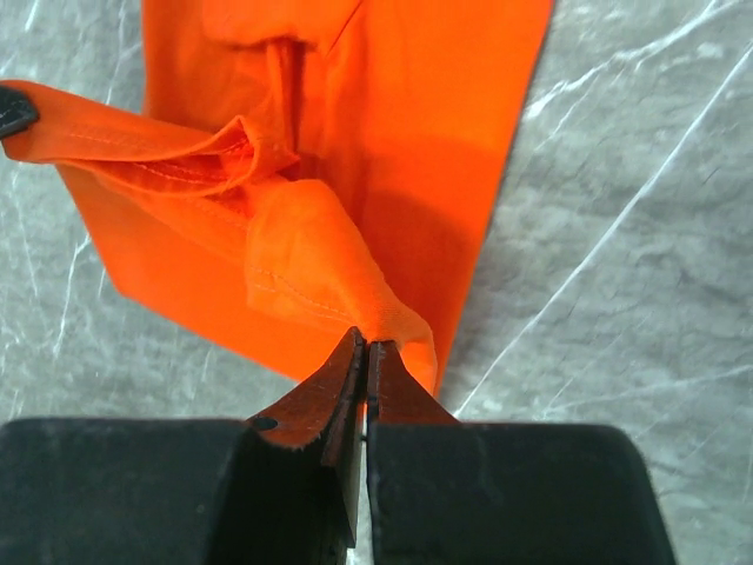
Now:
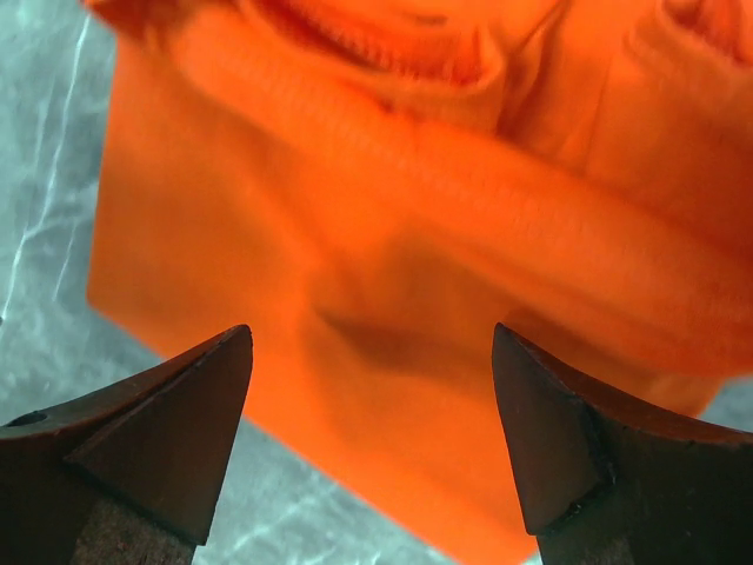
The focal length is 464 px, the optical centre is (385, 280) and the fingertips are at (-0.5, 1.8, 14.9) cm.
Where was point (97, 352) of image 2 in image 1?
[131, 331]
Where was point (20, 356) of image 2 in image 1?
[75, 354]
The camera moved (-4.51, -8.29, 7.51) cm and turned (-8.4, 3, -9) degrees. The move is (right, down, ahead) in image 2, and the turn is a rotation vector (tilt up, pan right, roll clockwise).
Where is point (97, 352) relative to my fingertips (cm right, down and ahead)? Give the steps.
In image 1: (131, 331)
Lens distortion: small
Corrected for the turn = (131, 331) rotated by (8.4, -3, 9) degrees = (99, 220)
Disparity in y = 220 - 352 = -132 px
Pixels from centre = 220 - 280 = -60 px
Depth = (focal length * move down - pixels from centre * move ahead) / disparity = (464 * (-8.29) - (-60) * 7.51) / (-132) = (-3846.56 - (-450.6)) / (-132) = -3395.96 / (-132) = 25.7 cm
Right of the camera ~ -16.2 cm
Down from the camera ~ 4.1 cm
From the fingertips = (right, down, depth) - fingertips = (-16.2, 4.1, 25.7) - (-0.5, 1.8, 14.9) = (-15.7, 2.3, 10.8) cm
Between the fingers? no
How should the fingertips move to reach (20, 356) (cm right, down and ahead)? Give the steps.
In image 1: (75, 354)
Lens distortion: small
Corrected for the turn = (75, 354) rotated by (8.4, -3, 9) degrees = (38, 234)
Disparity in y = 234 - 356 = -122 px
Pixels from centre = 234 - 280 = -46 px
Depth = (focal length * move down - pixels from centre * move ahead) / disparity = (464 * (-8.29) - (-46) * 7.51) / (-122) = (-3846.56 - (-345.46)) / (-122) = -3501.1 / (-122) = 28.7 cm
Right of the camera ~ -22.9 cm
Down from the camera ~ 4.8 cm
From the fingertips = (right, down, depth) - fingertips = (-22.9, 4.8, 28.7) - (-0.5, 1.8, 14.9) = (-22.4, 3.0, 13.8) cm
Between the fingers? no
